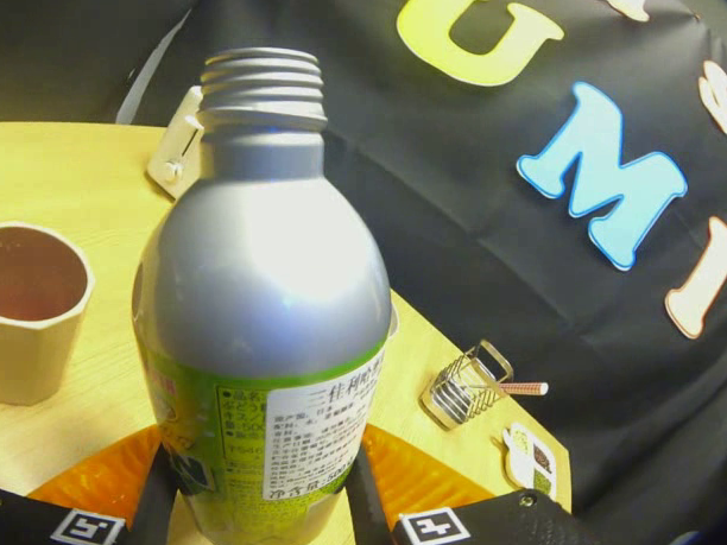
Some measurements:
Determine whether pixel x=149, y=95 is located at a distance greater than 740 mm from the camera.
Yes
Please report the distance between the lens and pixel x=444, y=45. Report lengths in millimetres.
689 mm
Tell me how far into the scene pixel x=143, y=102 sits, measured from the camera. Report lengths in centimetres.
93.7 cm
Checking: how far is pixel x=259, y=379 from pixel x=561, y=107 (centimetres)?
83.7 cm
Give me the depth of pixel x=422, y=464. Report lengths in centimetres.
11.2 cm
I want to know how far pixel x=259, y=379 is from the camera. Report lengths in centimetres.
7.1 cm
